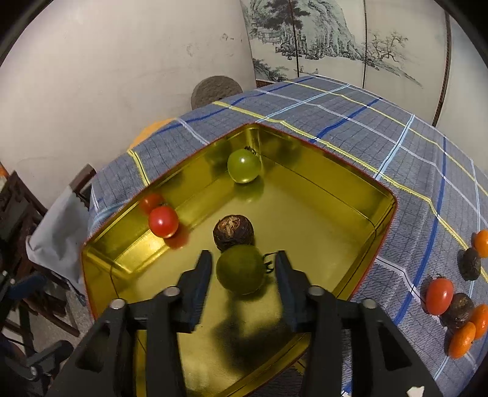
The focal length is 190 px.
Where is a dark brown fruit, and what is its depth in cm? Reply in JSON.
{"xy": [234, 229], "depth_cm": 15.0}
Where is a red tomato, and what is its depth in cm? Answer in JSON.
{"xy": [163, 218], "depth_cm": 16.4}
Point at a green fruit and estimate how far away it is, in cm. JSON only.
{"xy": [241, 269], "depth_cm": 12.1}
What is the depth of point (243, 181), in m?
0.197
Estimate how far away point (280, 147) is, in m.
0.192
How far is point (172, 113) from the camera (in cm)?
132.0
